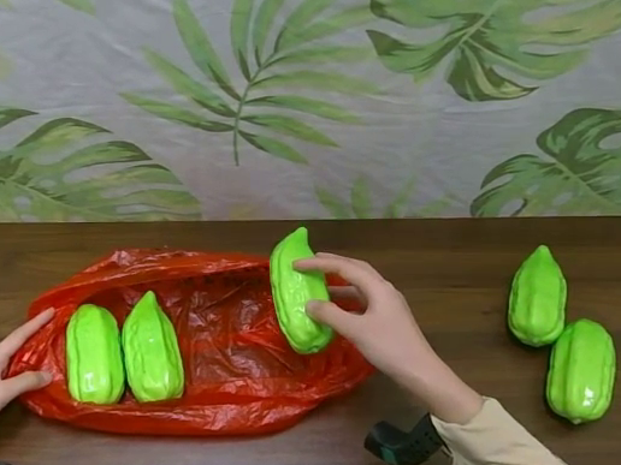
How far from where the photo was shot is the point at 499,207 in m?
0.717

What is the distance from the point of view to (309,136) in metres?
0.587

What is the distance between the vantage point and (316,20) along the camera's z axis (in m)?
0.469

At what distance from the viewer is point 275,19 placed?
471mm

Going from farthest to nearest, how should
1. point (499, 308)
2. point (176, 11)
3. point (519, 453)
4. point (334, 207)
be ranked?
point (334, 207) > point (499, 308) > point (176, 11) > point (519, 453)

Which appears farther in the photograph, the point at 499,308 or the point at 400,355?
the point at 499,308

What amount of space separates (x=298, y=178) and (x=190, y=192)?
0.123 metres

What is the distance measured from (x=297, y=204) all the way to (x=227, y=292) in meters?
0.153

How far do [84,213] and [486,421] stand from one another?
1.612ft

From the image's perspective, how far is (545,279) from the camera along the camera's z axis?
614 mm

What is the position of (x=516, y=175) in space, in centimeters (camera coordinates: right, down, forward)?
(22.9, -7.1, 67.6)

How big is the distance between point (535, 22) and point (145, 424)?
501mm

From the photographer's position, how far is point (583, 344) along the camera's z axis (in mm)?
562

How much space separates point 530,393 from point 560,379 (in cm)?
4.1

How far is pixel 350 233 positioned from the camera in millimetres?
764

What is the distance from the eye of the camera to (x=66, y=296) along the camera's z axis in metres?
0.544

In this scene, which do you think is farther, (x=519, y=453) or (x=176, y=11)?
(x=176, y=11)

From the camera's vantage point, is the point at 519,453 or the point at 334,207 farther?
the point at 334,207

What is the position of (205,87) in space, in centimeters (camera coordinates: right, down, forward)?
(-9.5, -14.6, 51.8)

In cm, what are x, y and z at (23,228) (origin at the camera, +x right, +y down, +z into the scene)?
(-34.1, -0.6, 66.6)

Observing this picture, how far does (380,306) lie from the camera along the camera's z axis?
0.445m

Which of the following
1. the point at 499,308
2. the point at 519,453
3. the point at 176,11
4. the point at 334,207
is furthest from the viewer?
the point at 334,207

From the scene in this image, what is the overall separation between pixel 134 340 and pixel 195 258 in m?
0.110
